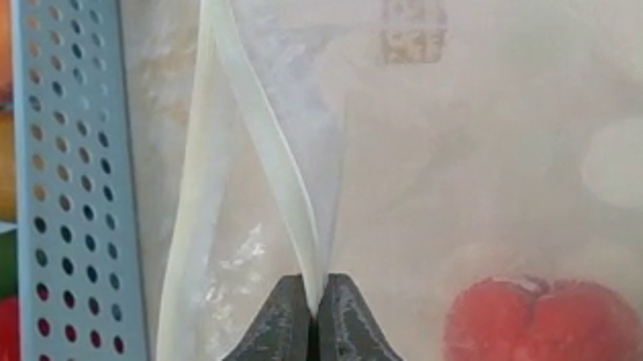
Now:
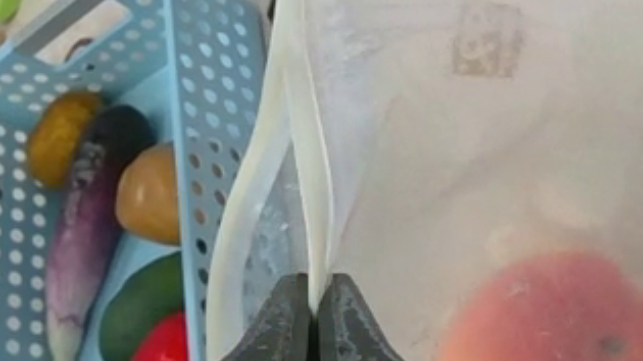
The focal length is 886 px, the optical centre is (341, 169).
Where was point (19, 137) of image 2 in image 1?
out of view
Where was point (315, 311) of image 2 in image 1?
on the gripper
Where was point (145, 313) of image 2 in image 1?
out of view
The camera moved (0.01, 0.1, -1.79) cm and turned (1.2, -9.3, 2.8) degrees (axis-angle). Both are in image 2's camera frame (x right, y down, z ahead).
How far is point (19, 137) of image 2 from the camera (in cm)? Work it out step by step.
Same point in image 1: out of view, so can't triangulate
Estimated depth ~ 59.9 cm
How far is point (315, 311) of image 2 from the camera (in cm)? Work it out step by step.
Same point in image 1: it moves with the camera, so can't triangulate
Estimated depth ~ 12.5 cm
